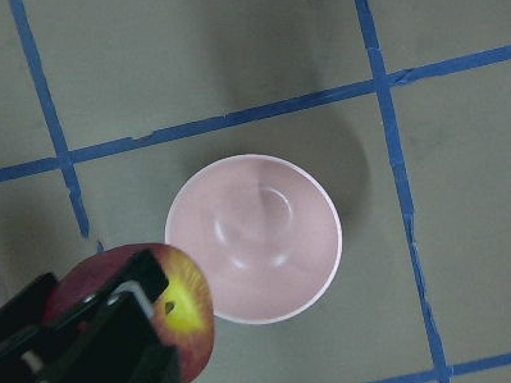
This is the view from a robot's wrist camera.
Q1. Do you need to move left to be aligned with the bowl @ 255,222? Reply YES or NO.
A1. YES

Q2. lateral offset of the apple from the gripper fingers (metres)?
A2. left: 0.075 m

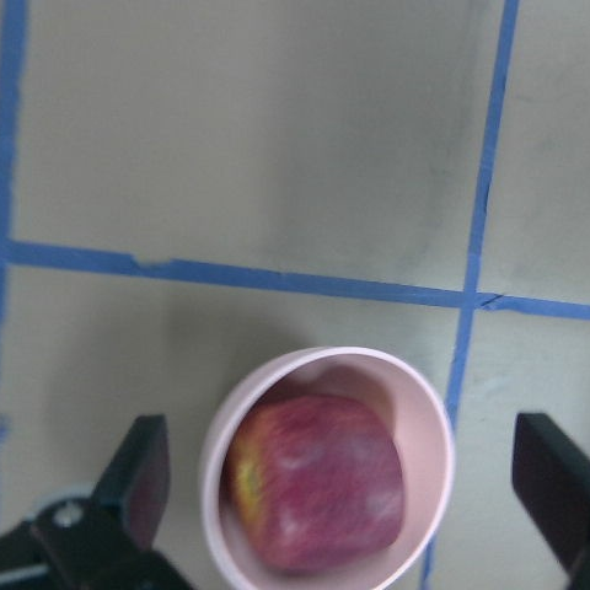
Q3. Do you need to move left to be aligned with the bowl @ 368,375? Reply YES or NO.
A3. NO

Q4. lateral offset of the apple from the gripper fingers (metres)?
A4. left: 0.006 m

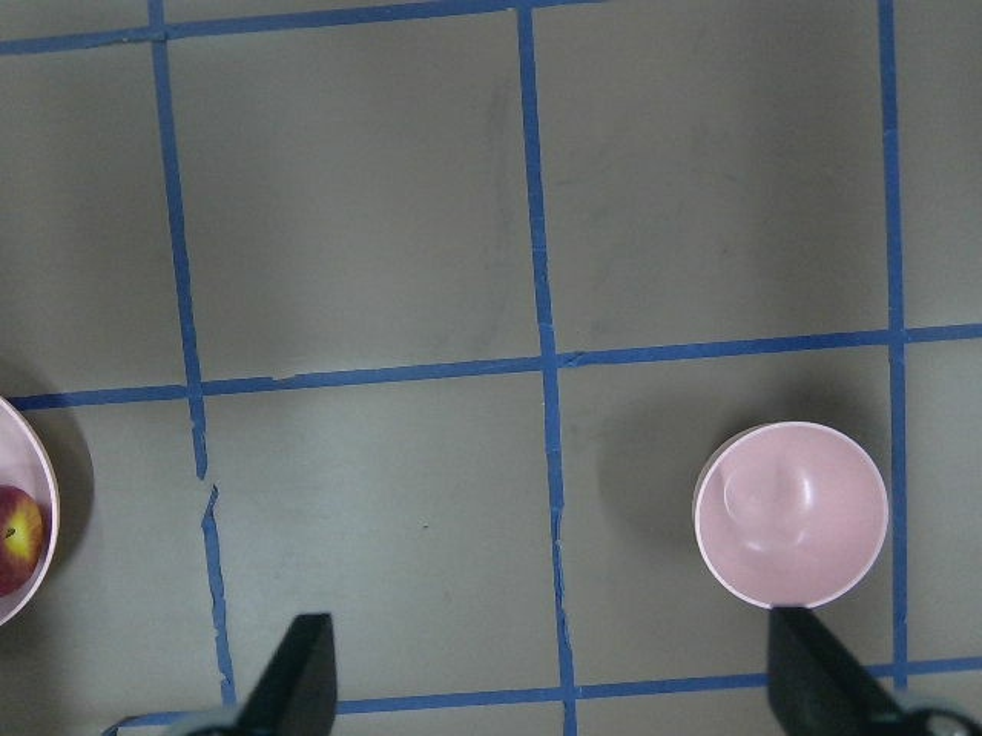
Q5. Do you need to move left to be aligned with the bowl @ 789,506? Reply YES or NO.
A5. NO

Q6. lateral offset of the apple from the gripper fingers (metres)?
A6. left: 0.326 m

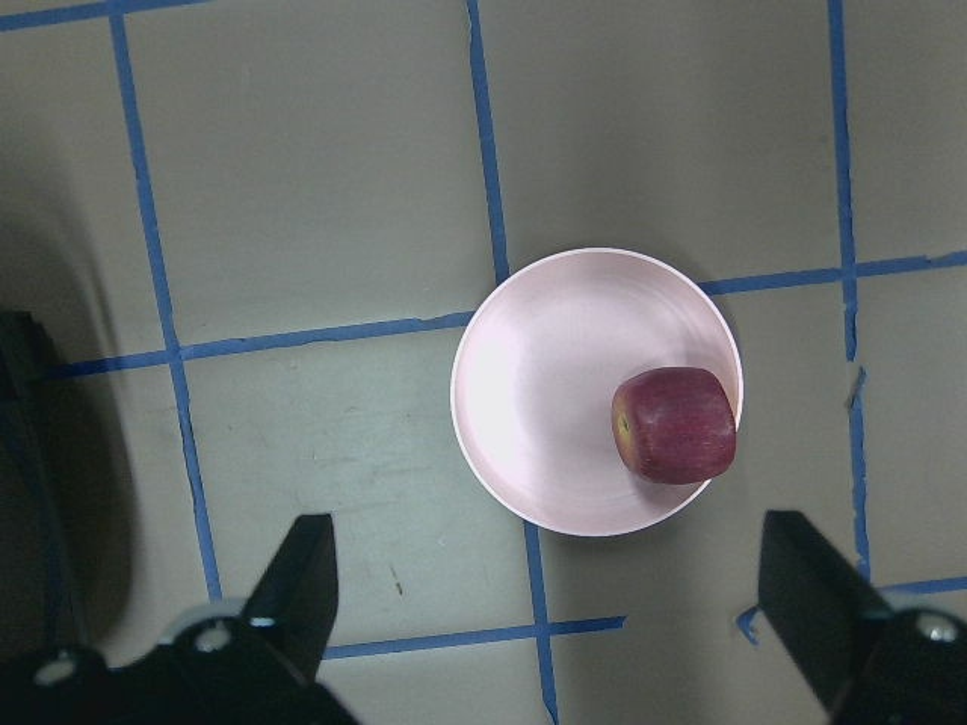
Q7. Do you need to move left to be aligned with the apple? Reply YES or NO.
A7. NO

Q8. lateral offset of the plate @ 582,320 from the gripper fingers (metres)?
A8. right: 0.041 m

